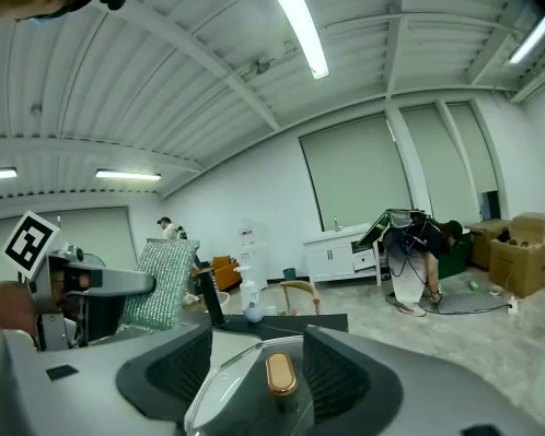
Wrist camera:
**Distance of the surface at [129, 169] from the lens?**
The surface at [129, 169] sits about 263.0 cm away.

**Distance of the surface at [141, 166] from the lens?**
The surface at [141, 166] sits about 273.3 cm away.

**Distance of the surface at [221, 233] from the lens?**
The surface at [221, 233] sits about 342.6 cm away.

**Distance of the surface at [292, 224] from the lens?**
The surface at [292, 224] sits about 289.7 cm away.

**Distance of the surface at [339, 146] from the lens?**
The surface at [339, 146] sits about 268.9 cm away.

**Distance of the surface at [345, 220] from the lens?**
The surface at [345, 220] sits about 263.5 cm away.

